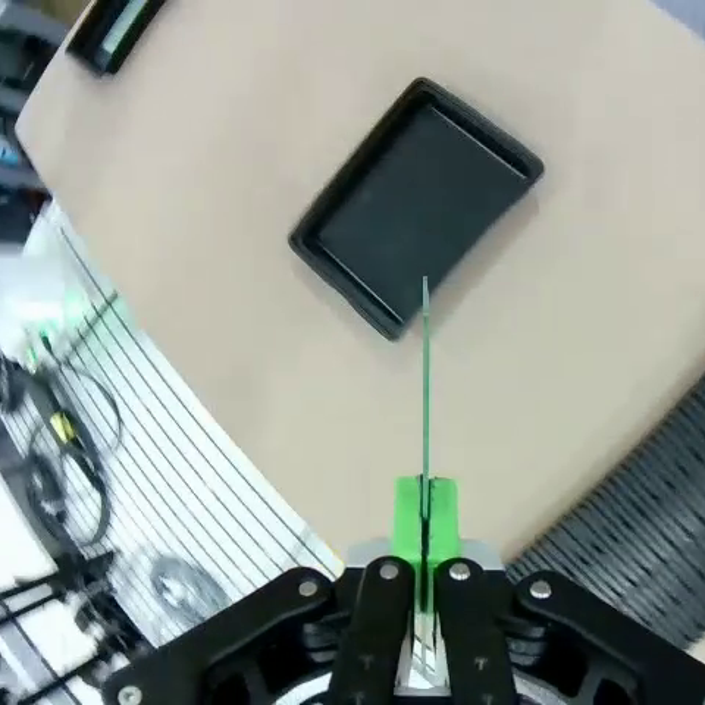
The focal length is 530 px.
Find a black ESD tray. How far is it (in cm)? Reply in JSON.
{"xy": [435, 175], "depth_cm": 43.9}
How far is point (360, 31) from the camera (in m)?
0.449
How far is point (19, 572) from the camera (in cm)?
81.2
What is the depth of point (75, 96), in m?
0.564
